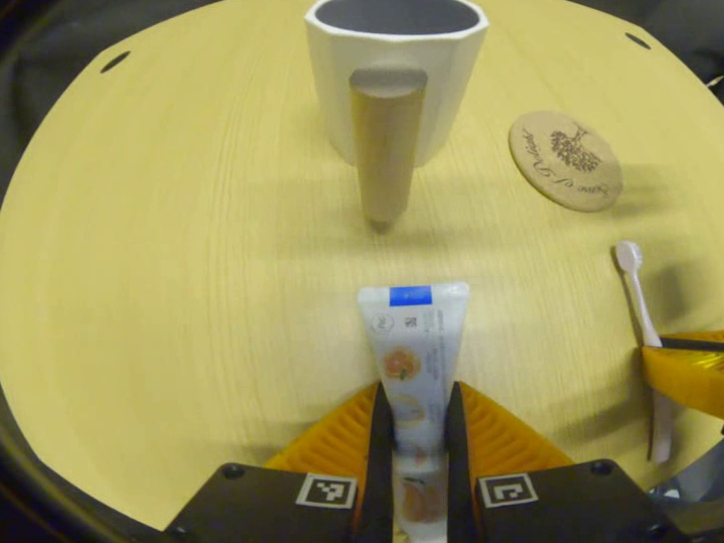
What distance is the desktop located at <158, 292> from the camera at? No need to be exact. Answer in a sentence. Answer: The desktop located at <158, 292> has a depth from the camera of 19 cm.
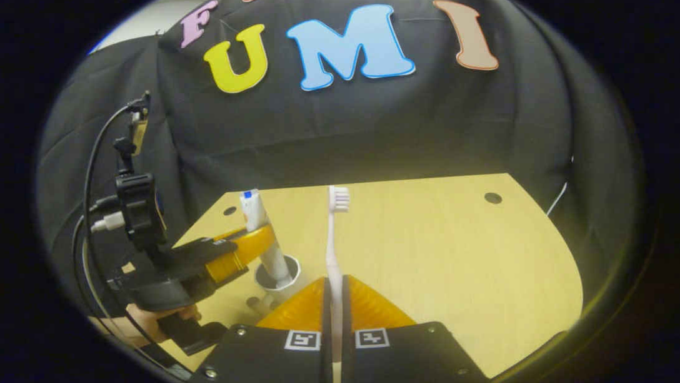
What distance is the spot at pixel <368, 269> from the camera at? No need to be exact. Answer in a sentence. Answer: The spot at pixel <368, 269> has a depth from the camera of 35 cm.
